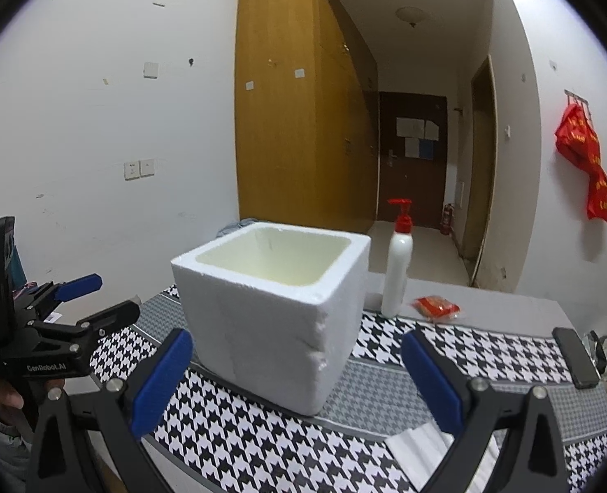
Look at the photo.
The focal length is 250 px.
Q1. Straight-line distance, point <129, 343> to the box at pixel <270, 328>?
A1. 306 millimetres

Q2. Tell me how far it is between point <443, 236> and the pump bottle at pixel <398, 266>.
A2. 3362 millimetres

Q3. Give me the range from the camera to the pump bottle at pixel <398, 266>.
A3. 376 millimetres

